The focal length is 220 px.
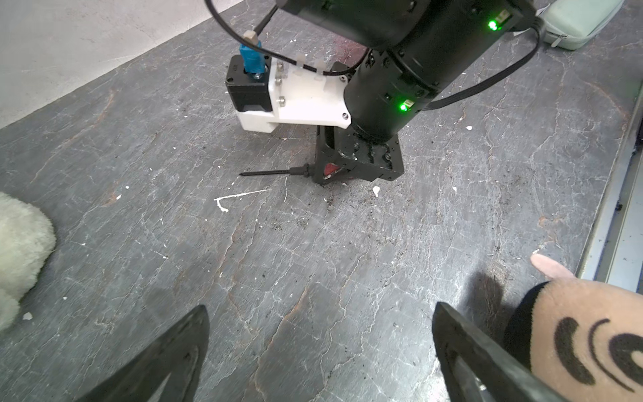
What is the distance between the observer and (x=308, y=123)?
0.179 m

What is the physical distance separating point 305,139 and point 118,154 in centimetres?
26.8

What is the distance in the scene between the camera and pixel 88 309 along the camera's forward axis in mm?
224

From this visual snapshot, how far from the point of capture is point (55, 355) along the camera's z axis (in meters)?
0.207

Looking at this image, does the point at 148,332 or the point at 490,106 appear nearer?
the point at 148,332

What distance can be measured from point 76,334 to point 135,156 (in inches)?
8.02

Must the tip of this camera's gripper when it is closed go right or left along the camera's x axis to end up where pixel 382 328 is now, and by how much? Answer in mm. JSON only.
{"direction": "right", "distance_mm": 56}

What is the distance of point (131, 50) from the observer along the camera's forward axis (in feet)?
1.452

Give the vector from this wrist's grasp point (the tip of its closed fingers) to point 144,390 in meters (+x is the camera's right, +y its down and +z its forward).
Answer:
(-0.049, 0.000, -0.032)

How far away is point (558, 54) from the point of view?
0.364 meters

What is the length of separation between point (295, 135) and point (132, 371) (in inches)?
11.15

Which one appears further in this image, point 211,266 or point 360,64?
point 211,266

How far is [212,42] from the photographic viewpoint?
1.464 ft

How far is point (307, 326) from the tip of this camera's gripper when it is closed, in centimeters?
12.9

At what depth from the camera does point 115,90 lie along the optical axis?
0.390 meters

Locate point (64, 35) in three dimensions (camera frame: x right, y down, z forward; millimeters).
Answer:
(-428, -245, 372)

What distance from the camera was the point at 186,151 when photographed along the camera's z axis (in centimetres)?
31.3

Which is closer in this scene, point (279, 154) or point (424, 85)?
point (424, 85)

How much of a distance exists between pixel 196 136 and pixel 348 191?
9.14 inches

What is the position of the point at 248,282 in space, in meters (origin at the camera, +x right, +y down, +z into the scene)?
(-0.073, 0.084, 0.227)

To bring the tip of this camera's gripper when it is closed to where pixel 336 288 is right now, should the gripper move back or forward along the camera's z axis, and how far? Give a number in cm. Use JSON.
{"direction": "forward", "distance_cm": 12.6}

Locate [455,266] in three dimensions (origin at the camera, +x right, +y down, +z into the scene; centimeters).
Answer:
(13.4, 6.7, 22.3)

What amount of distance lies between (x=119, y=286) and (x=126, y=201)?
0.100m

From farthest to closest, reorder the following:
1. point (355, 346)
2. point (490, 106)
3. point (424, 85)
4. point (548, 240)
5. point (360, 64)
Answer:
point (490, 106) > point (548, 240) > point (355, 346) > point (360, 64) > point (424, 85)

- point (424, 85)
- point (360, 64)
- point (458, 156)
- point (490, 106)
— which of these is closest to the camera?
point (424, 85)

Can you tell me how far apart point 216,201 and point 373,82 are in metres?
0.217

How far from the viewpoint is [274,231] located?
0.251 metres
